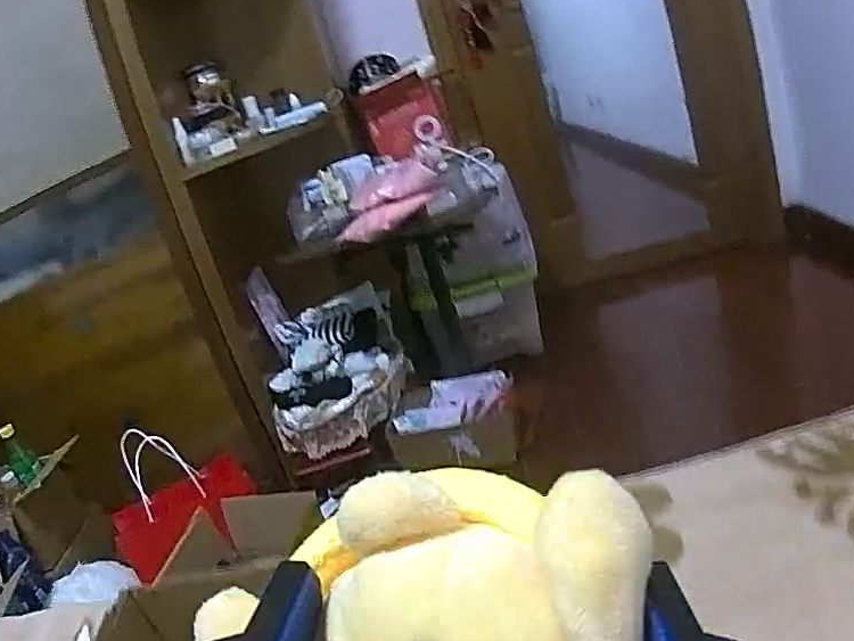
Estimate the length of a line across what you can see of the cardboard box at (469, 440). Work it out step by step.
Actual size ≈ 23.4 cm
Edges: (394, 457), (517, 430)
Apparent size = sqrt((517 - 394)^2 + (457 - 430)^2) = 126 px
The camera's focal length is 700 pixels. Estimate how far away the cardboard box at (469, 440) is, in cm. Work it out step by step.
Distance from the camera = focal length * actual size / apparent size = 700 * 23.4 / 126 = 130.0 cm
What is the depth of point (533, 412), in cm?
148.9
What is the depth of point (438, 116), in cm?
158.4
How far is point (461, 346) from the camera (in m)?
1.397
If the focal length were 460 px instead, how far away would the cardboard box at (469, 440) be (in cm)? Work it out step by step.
Distance from the camera = focal length * actual size / apparent size = 460 * 23.4 / 126 = 85.4 cm
